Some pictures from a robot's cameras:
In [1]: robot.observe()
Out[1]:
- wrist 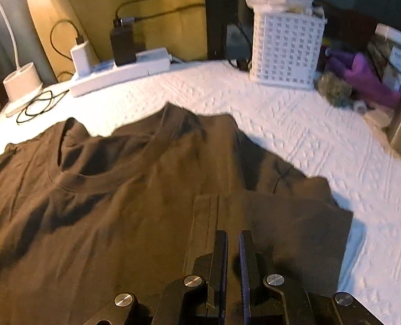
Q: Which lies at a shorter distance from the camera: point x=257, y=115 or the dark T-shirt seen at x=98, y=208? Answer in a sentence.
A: Between point x=257, y=115 and the dark T-shirt seen at x=98, y=208, the lens is nearest to the dark T-shirt seen at x=98, y=208.
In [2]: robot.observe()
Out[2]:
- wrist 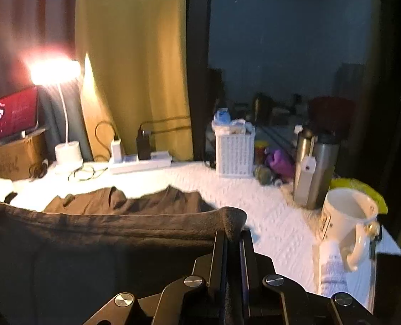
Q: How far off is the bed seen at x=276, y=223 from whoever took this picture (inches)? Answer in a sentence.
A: Seen from the camera, the bed seen at x=276, y=223 lies at a depth of 15.5 inches.
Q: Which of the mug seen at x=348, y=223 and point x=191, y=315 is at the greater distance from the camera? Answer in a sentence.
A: In terms of distance to the camera, between the mug seen at x=348, y=223 and point x=191, y=315 the larger belongs to the mug seen at x=348, y=223.
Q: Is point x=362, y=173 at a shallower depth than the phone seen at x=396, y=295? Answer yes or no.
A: no
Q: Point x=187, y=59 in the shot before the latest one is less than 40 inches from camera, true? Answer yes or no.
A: yes
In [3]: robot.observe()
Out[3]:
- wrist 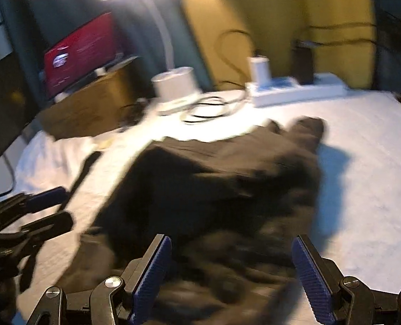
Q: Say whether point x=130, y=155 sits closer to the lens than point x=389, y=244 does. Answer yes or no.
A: no
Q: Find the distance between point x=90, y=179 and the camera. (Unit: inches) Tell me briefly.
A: The distance between the lens and point x=90, y=179 is 15.4 inches.
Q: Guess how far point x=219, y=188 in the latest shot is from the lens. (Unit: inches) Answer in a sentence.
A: The distance between the lens and point x=219, y=188 in the latest shot is 7.2 inches.
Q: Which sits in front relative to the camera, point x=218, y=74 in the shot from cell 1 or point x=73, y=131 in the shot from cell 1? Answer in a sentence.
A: Between point x=73, y=131 in the shot from cell 1 and point x=218, y=74 in the shot from cell 1, the nearer to the camera turns out to be point x=73, y=131 in the shot from cell 1.
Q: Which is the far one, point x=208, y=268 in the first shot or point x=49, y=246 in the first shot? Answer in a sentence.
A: Out of point x=208, y=268 in the first shot and point x=49, y=246 in the first shot, the one further from the camera is point x=49, y=246 in the first shot.
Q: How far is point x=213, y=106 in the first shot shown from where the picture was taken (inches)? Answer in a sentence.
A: From where the picture was taken, point x=213, y=106 in the first shot shown is about 11.0 inches away.
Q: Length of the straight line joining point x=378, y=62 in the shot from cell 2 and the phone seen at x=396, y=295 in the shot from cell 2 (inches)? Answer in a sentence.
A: A string stretched from point x=378, y=62 in the shot from cell 2 to the phone seen at x=396, y=295 in the shot from cell 2 would measure 37.8 inches.
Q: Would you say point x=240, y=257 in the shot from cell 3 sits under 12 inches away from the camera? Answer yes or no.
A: yes
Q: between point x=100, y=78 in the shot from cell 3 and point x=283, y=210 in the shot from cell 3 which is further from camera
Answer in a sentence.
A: Of the pair point x=100, y=78 in the shot from cell 3 and point x=283, y=210 in the shot from cell 3, the one farther out is point x=100, y=78 in the shot from cell 3.
